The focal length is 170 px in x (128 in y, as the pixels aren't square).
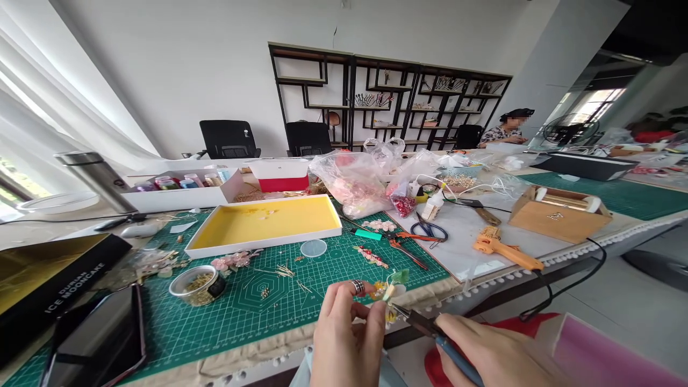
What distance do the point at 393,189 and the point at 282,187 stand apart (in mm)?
422

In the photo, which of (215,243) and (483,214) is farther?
(483,214)

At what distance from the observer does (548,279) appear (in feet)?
3.34

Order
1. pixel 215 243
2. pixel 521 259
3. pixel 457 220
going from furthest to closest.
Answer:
1. pixel 457 220
2. pixel 215 243
3. pixel 521 259

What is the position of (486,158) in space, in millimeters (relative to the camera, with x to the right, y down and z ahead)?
(763, -263, 941)

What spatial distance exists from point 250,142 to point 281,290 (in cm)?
204.6

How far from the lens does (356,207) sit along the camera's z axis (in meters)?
0.48

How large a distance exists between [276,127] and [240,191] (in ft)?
4.77

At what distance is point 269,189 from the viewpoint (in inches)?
25.46

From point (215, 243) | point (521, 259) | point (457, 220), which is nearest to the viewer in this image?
point (521, 259)

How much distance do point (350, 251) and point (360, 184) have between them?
239 mm

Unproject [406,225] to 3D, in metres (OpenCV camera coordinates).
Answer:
(0.159, 0.115, 0.473)

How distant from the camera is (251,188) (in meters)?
0.70

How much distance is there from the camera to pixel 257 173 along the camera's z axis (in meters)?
0.53

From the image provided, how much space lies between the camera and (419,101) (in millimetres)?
2351

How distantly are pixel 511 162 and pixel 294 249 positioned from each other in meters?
1.36

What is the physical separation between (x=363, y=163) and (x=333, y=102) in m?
2.04

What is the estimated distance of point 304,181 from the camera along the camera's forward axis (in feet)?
2.21

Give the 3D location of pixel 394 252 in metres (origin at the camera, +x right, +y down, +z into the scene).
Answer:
(0.101, 0.175, 0.382)

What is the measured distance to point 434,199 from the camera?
0.46m

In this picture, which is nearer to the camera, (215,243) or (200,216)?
(215,243)

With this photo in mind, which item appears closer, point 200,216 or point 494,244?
point 494,244

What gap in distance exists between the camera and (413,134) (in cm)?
282.9
